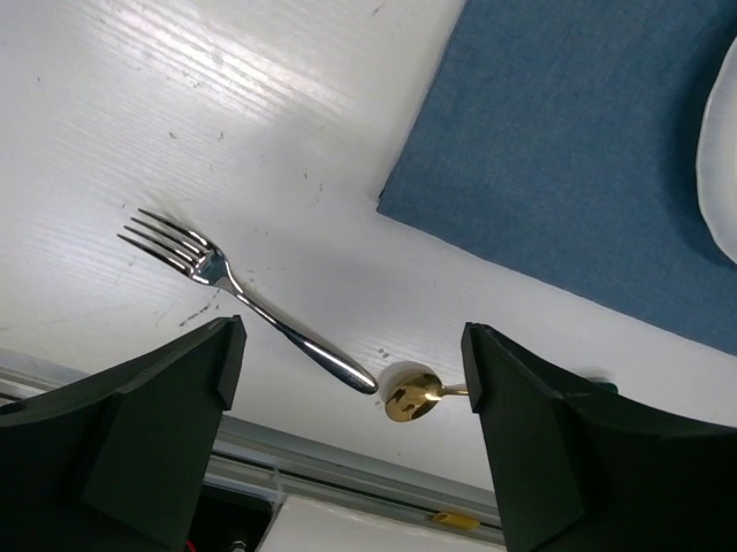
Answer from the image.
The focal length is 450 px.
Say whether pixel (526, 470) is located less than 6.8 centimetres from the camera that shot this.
no
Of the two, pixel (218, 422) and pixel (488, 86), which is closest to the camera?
Pixel (218, 422) is nearer.
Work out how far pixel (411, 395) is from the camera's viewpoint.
31.7 centimetres, roughly.
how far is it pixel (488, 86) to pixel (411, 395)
Close to 20.6 centimetres.
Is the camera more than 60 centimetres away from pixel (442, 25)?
no
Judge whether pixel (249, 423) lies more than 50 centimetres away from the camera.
no
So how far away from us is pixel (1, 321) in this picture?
26.6 centimetres from the camera.
